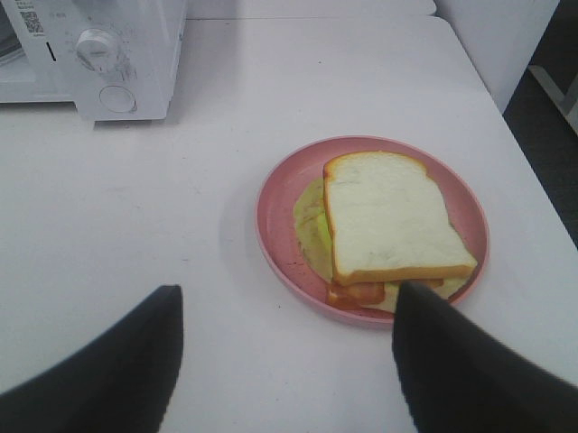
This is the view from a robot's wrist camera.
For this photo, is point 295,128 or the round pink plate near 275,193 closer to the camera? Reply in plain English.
Looking at point 295,128 and the round pink plate near 275,193, what sits nearer the lens is the round pink plate near 275,193.
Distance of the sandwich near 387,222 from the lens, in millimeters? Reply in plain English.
The camera is separated from the sandwich near 387,222 by 373 millimeters.
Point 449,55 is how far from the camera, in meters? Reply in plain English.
The camera is separated from point 449,55 by 0.630 meters.
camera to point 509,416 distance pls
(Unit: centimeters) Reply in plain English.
The range from the camera to point 509,416 is 6.6 centimeters.
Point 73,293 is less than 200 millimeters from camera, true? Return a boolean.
False
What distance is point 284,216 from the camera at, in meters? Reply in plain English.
The distance between the lens and point 284,216 is 0.435 meters.
